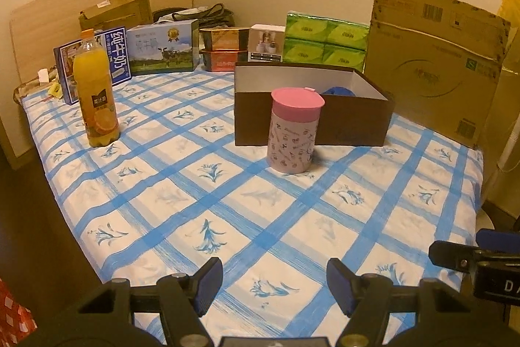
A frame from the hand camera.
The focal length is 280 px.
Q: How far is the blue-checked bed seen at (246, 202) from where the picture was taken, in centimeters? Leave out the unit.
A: 42.1
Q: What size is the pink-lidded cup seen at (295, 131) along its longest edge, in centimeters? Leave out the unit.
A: 15.4
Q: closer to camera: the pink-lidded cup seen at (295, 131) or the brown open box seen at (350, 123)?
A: pink-lidded cup
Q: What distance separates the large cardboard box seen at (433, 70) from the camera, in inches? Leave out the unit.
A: 23.0
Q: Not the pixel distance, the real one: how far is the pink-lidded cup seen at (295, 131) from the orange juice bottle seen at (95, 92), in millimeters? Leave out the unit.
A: 424
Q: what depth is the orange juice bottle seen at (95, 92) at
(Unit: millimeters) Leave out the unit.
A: 451
